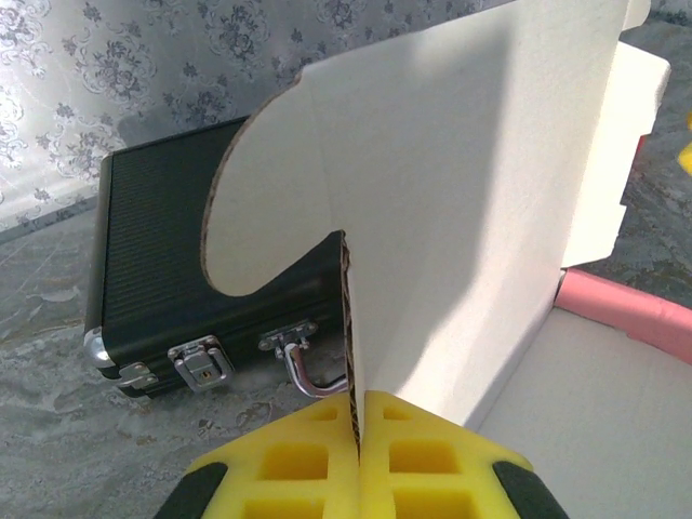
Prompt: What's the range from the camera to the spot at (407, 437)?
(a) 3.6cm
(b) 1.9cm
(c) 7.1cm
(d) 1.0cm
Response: (c)

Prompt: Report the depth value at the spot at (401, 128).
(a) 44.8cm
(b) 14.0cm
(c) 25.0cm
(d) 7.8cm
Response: (d)

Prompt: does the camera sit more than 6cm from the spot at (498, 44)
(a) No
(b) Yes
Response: (b)

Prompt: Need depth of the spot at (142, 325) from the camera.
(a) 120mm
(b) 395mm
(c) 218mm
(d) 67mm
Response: (c)

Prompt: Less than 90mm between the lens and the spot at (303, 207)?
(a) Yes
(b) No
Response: (a)

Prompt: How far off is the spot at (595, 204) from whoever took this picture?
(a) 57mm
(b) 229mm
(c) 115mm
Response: (b)

